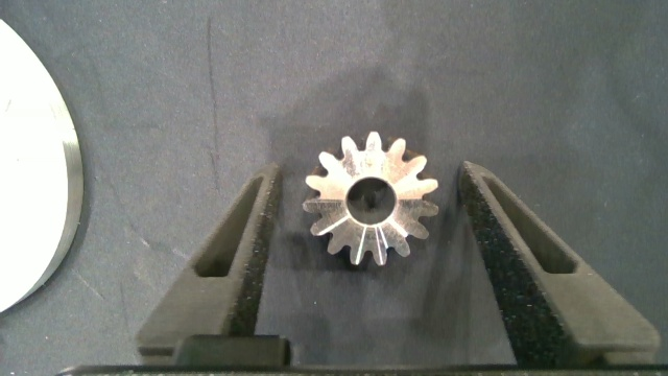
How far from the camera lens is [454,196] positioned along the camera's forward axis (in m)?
0.129

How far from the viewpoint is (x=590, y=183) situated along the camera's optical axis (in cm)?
12.6

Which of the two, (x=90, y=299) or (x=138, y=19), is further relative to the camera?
(x=90, y=299)

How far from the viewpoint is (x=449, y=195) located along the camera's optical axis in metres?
0.129

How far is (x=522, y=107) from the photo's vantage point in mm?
122

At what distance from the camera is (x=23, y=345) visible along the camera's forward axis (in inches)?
5.79

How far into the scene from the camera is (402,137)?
12.5 cm

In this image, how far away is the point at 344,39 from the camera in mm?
120

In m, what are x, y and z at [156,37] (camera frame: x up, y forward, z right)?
(0.055, 0.122, -0.066)

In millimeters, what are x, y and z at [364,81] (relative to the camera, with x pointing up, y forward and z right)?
(38, 122, 9)

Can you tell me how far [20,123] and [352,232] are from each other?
128 millimetres

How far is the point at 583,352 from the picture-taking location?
2.42 inches

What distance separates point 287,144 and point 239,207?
0.039 m

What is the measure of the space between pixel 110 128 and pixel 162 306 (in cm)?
9.2

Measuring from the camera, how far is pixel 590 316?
66 millimetres

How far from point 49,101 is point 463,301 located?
175 millimetres

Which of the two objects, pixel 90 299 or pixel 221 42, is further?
pixel 90 299

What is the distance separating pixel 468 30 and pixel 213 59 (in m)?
0.091

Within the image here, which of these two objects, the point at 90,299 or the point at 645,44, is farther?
the point at 90,299

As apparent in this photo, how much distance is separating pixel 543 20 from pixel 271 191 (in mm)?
110

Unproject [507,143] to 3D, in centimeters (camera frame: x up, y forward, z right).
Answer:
(1.7, 12.4, 6.2)
